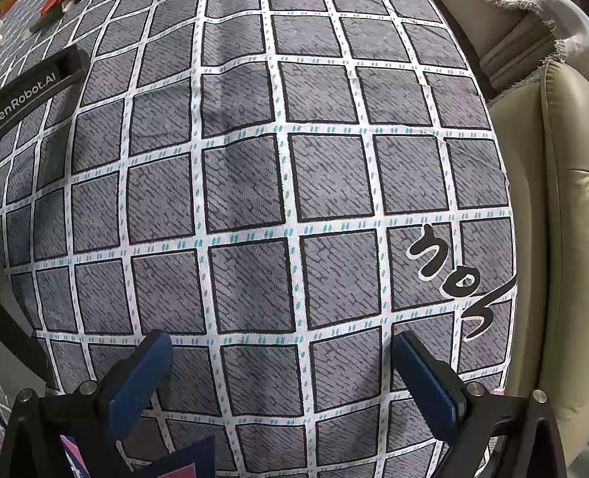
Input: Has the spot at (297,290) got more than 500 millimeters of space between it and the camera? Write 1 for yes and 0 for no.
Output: 0
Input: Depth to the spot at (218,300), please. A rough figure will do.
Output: Roughly 324 millimeters.
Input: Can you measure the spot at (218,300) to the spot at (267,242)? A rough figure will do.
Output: Roughly 99 millimeters.
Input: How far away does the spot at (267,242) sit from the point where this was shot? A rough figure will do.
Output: Roughly 322 millimeters.
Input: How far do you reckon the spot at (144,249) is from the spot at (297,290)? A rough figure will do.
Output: Roughly 215 millimeters.
